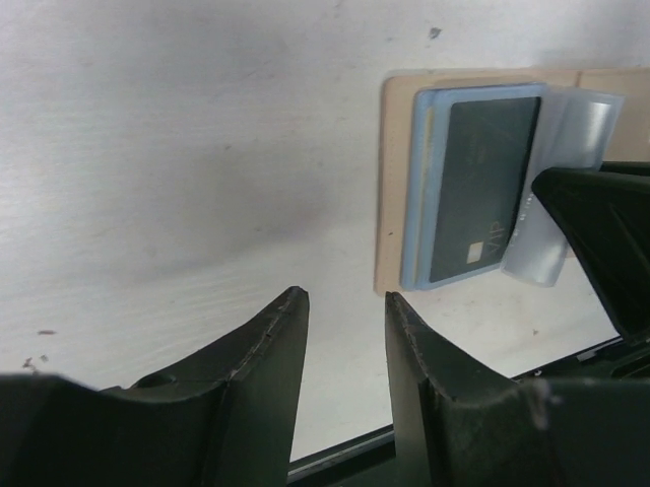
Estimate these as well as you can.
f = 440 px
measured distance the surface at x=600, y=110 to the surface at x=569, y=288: 15 cm
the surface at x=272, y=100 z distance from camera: 16 cm
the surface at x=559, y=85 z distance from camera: 20 cm
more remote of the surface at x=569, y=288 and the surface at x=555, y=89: The surface at x=569, y=288
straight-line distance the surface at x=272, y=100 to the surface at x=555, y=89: 13 cm
